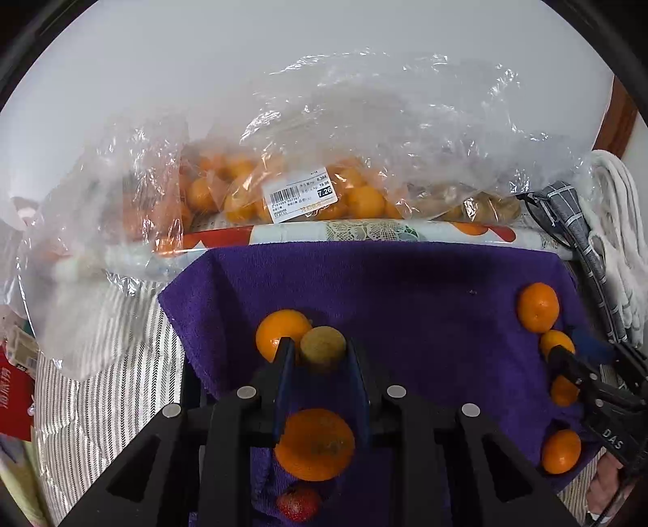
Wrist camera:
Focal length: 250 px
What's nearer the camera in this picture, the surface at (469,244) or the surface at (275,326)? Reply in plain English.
Of the surface at (275,326) and the surface at (469,244), the one nearer the lens is the surface at (275,326).

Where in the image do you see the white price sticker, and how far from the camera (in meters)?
(300,199), 0.20 m

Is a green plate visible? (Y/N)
N

